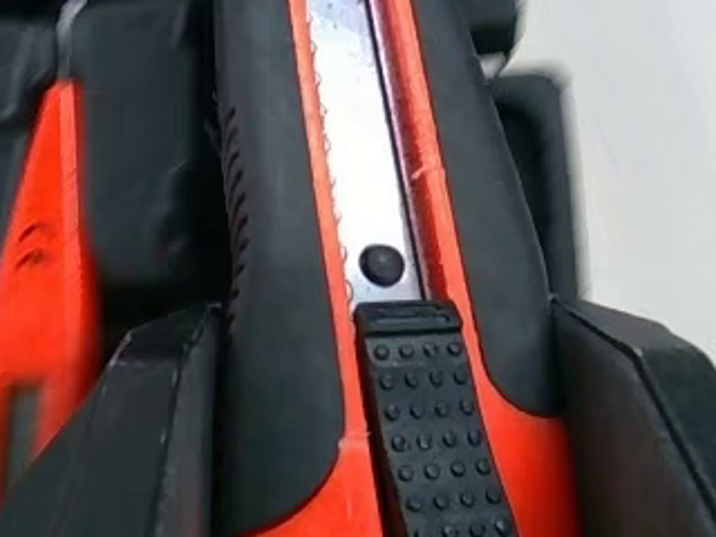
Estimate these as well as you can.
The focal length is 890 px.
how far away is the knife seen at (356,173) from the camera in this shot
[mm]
112

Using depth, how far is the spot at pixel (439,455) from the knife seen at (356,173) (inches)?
1.6

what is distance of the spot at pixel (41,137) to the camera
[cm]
13.6

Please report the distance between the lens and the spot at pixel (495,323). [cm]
9.7

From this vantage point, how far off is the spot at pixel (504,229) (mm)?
105

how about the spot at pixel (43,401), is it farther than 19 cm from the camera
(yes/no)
no

